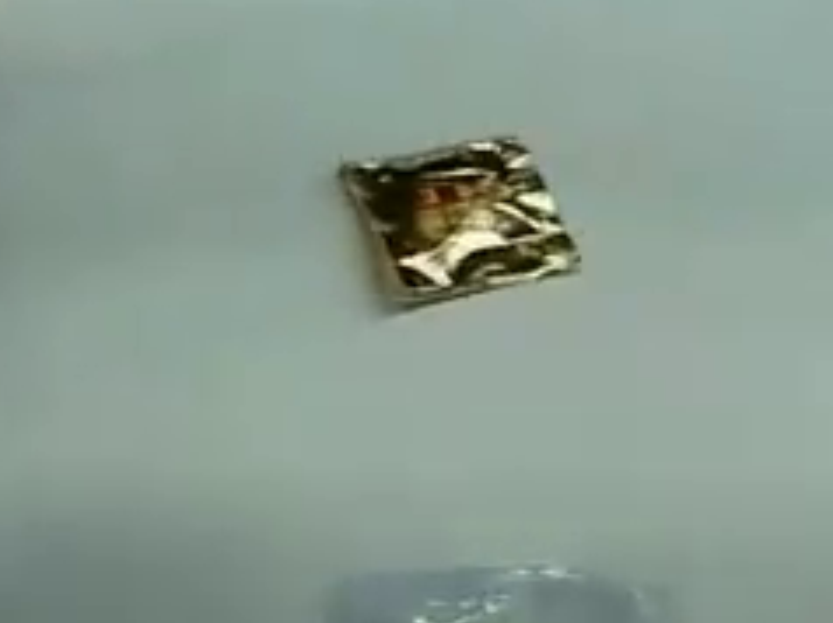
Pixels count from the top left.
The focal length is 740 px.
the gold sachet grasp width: 6 cm
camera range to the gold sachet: 23 cm
